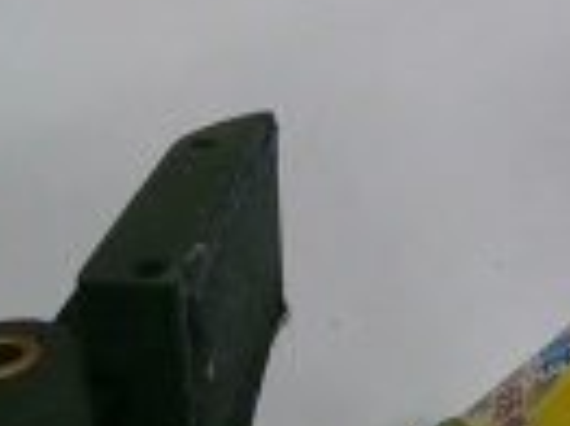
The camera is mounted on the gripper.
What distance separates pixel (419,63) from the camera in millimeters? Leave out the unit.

333

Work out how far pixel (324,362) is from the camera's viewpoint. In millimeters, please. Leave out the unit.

264

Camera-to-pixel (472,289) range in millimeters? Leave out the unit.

291

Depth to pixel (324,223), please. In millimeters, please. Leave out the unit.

286

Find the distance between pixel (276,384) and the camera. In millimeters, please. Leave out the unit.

256

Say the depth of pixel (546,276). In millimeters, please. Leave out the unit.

303

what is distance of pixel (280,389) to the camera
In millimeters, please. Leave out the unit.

255

